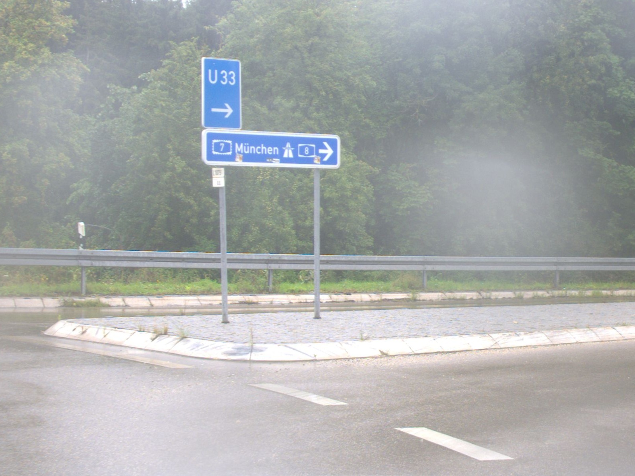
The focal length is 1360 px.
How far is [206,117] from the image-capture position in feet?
57.9

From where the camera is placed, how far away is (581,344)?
17.8 meters

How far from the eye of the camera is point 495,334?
1753 cm

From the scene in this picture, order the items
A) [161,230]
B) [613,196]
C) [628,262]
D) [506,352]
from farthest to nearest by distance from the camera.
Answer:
[613,196], [628,262], [161,230], [506,352]

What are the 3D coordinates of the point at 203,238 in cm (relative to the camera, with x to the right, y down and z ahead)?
(-149, 1, 1780)

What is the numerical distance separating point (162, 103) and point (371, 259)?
11.2 ft

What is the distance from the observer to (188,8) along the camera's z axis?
1756cm

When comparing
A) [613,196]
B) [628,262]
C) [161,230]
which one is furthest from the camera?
[613,196]

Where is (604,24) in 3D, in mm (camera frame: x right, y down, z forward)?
(7881, -5829, 37227)

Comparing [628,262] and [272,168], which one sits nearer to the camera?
[272,168]

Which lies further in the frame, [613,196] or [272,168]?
[613,196]

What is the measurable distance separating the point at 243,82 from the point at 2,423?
333 inches

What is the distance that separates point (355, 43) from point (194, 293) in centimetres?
393

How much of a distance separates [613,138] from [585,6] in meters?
4.95

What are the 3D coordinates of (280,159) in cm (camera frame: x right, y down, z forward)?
(-49, -104, 1810)

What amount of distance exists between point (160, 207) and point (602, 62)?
69.3 ft

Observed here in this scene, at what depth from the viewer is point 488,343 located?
16719mm

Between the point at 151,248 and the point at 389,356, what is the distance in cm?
386

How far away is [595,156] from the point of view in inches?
1438

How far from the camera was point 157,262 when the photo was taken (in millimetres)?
17648

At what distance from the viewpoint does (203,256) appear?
58.5ft

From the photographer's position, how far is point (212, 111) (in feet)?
57.4
